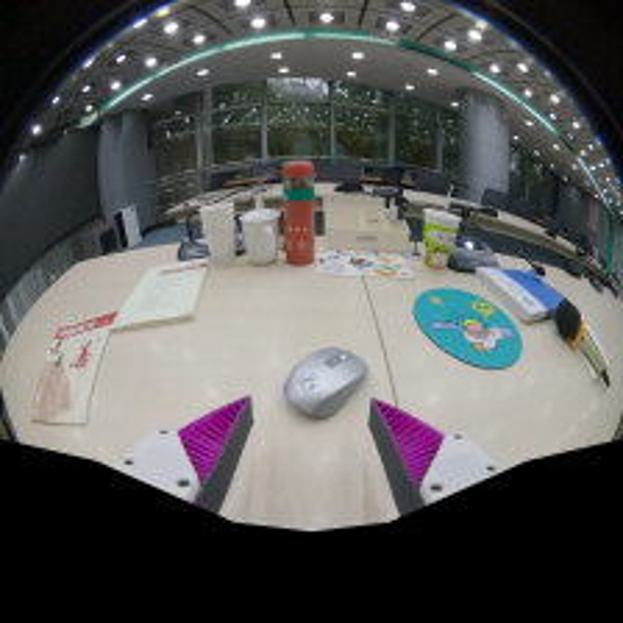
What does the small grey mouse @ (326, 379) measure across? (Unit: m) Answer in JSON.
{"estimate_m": 0.057}
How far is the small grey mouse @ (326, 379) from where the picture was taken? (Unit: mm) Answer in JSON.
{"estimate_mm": 230}
